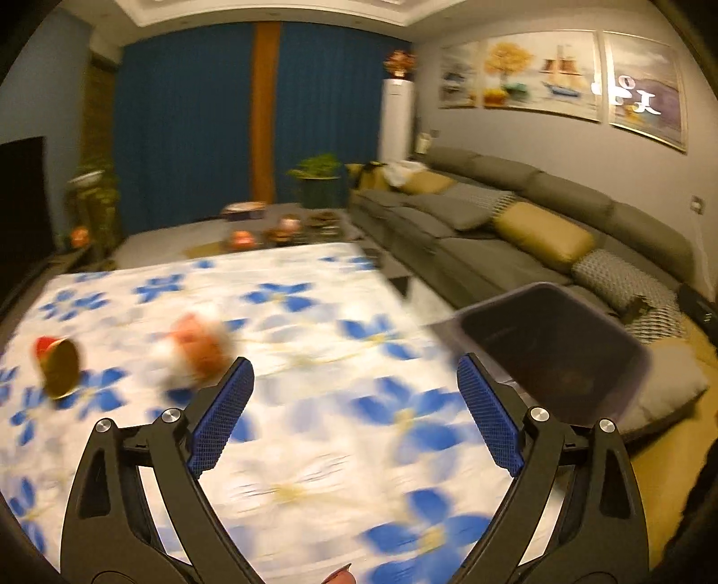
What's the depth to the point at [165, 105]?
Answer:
Around 193 centimetres
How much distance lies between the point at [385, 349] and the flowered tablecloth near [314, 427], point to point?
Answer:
Around 13 centimetres
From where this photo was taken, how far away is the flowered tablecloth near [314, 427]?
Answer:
Around 21 centimetres
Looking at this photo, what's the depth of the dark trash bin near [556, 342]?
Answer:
Around 33 centimetres
